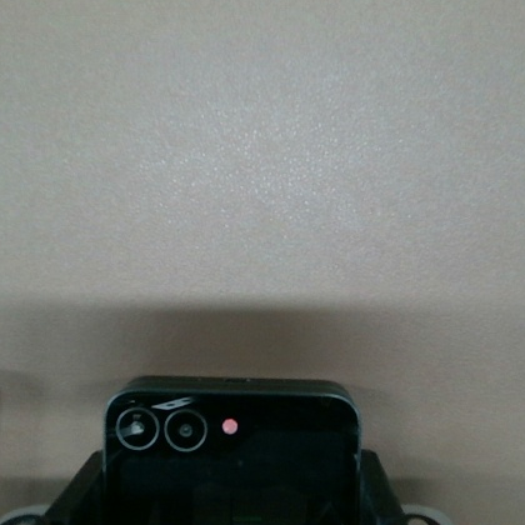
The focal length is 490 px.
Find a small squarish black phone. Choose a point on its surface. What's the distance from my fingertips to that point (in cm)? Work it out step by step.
Where the fingertips would meet: pixel (233, 471), depth: about 16.4 cm
Small squarish black phone: pixel (233, 473), depth: about 13.0 cm
Ahead = object depth - fingertip depth = 13.0 - 16.4 = -3.4 cm
Right of the fingertips: about 0.2 cm
Down from the fingertips: about -1.2 cm
Total distance = sqrt(ahead^2 + right^2 + down^2) = sqrt((-3.4)^2 + 0.2^2 + (-1.2)^2) = 3.6 cm
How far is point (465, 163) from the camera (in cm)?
13.9
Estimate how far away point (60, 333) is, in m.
0.144
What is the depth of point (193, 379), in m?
0.140
